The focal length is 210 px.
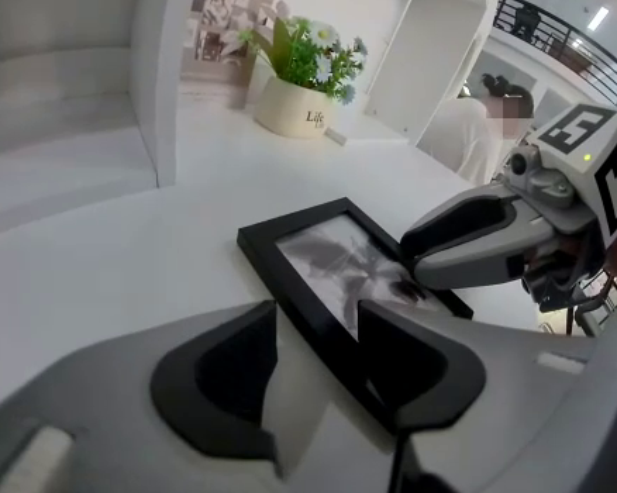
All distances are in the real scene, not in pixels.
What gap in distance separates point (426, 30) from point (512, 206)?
0.723 metres

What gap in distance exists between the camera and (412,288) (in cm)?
15.5

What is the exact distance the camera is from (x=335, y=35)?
0.174 metres

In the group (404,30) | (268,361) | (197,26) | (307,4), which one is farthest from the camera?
(404,30)

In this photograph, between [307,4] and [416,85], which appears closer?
[307,4]

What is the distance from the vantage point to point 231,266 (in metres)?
0.135

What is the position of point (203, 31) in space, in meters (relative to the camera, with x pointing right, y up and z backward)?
(-0.155, 0.284, -0.184)

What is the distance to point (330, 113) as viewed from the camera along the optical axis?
1.020 feet

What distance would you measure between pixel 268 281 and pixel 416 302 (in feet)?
0.346

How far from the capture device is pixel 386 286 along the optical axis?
0.491 ft

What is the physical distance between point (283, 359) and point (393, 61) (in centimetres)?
83.2

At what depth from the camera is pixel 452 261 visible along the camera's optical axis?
0.401 feet

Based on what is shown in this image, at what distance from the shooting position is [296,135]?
0.299 m

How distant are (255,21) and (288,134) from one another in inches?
7.71

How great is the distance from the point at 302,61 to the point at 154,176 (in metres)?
0.223

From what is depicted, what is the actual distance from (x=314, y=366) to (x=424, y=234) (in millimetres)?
136

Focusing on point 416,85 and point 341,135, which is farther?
point 416,85

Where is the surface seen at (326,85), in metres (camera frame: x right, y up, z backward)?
(0.024, 0.245, -0.264)

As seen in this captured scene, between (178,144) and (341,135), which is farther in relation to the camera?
(341,135)

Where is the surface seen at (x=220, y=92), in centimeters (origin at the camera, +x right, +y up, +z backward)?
(-15.1, 24.5, -27.7)

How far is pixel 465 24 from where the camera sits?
0.310 m

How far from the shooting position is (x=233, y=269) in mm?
134

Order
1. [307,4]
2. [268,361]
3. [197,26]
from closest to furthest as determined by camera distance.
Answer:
[268,361] → [197,26] → [307,4]
